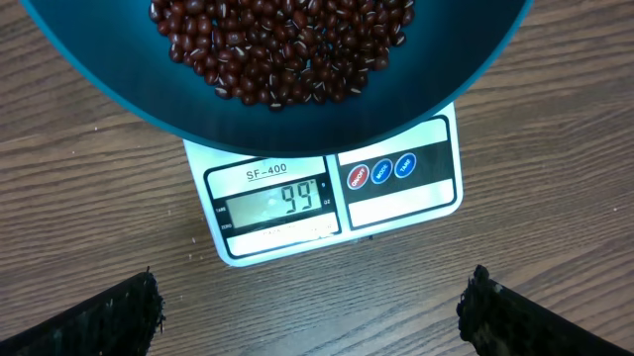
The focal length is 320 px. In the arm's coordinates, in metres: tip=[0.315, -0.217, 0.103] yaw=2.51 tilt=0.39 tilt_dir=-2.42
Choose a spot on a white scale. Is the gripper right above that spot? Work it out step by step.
White scale: at (289, 206)
Spot straight below the gripper: (302, 224)
Offset right in the image ≈ -0.007 m
Offset up in the image ≈ 0.011 m
Image right, in the arm's axes = (cos(yaw), sin(yaw)) = (cos(2.51), sin(2.51)) = (-0.807, 0.590)
Image up, in the arm's axes = (-sin(yaw), cos(yaw)) = (-0.590, -0.807)
Move = offset right * image right + offset up * image up = -0.007 * (-0.807, 0.590) + 0.011 * (-0.590, -0.807) = (-0.001, -0.013) m
New position = tip + move = (0.315, -0.217) + (-0.001, -0.013) = (0.314, -0.230) m
Distance to move = sqrt((-0.001)^2 + (-0.013)^2) = 0.013 m
Lined up (within 0.02 m)? 0.013 < 0.02, so yes
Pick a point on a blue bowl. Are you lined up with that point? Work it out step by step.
Blue bowl: at (102, 33)
Spot straight below the gripper: (302, 224)
Offset right in the image ≈ -0.072 m
Offset up in the image ≈ 0.082 m
Image right, in the arm's axes = (cos(yaw), sin(yaw)) = (cos(2.51), sin(2.51)) = (-0.807, 0.590)
Image up, in the arm's axes = (-sin(yaw), cos(yaw)) = (-0.590, -0.807)
Move = offset right * image right + offset up * image up = -0.072 * (-0.807, 0.590) + 0.082 * (-0.590, -0.807) = (0.010, -0.109) m
New position = tip + move = (0.315, -0.217) + (0.010, -0.109) = (0.325, -0.326) m
Distance to move = sqrt(0.010^2 + (-0.109)^2) = 0.109 m
Lined up (within 0.02 m)? 0.109 >= 0.02, so no
